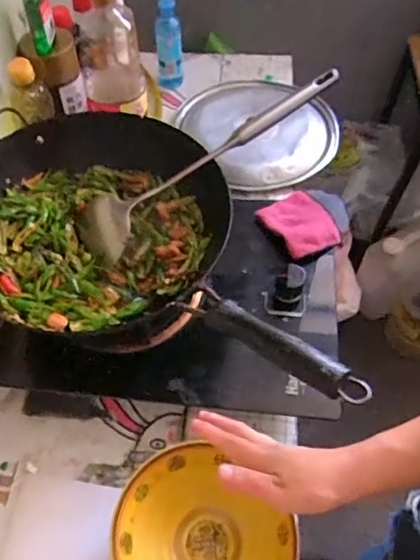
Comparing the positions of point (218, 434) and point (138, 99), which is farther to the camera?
point (138, 99)

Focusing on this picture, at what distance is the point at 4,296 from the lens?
56.9 centimetres

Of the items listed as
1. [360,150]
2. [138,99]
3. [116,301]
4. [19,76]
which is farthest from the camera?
[360,150]

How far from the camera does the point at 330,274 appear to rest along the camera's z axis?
1471 mm

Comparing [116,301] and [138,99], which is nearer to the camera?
[116,301]

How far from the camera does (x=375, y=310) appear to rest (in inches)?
59.19

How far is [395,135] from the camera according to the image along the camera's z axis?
1437 millimetres

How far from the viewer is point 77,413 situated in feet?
2.348

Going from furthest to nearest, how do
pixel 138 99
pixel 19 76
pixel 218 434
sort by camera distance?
1. pixel 138 99
2. pixel 19 76
3. pixel 218 434

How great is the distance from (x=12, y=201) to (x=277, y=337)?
39.2 cm

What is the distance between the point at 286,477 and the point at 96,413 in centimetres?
35.1

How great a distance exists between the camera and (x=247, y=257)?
0.757 m

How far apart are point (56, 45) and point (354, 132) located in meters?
0.859

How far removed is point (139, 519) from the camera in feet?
1.864

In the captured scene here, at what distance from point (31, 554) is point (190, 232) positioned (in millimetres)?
412

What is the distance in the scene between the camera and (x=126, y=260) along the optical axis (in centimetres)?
65.3

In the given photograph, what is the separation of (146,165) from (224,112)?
1.209ft

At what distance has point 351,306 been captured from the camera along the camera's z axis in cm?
148.5

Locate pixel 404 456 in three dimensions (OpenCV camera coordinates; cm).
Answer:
(14.6, 13.3, 41.3)

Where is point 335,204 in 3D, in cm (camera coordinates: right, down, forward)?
(17.9, -11.0, 79.1)

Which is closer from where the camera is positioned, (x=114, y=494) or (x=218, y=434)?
(x=218, y=434)

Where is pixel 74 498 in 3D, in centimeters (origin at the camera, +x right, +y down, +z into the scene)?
(-16.2, 25.9, 62.1)

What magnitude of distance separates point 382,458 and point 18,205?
1.630 feet
